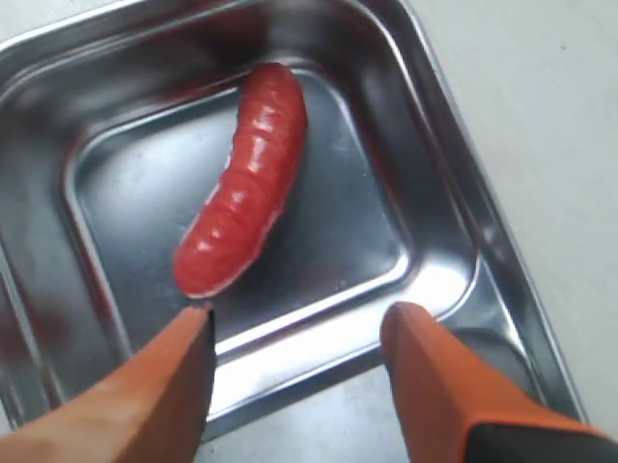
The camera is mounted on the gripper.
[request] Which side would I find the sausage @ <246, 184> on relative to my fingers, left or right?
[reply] left
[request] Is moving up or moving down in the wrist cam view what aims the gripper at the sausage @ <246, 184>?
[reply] up
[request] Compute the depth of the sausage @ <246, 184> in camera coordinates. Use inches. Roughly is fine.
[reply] 7
